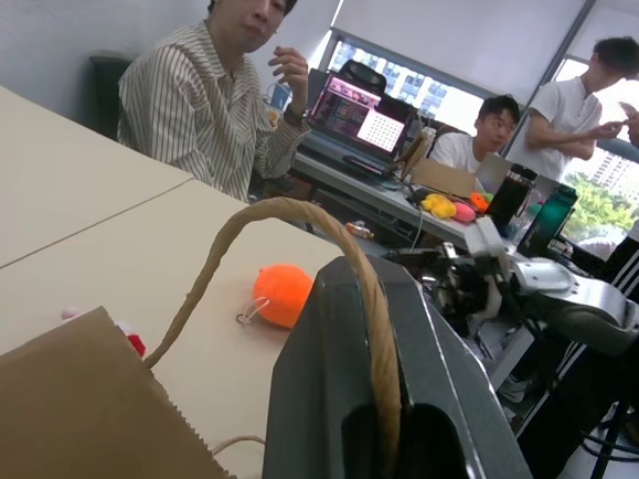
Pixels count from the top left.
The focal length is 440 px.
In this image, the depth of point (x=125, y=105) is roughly 102.2 centimetres.
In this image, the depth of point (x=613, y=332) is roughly 40.6 centimetres.
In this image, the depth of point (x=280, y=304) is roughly 40.8 centimetres.
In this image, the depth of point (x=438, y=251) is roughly 44.3 centimetres.
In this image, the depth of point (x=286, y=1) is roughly 99.2 centimetres.
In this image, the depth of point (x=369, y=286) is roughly 6.6 centimetres.
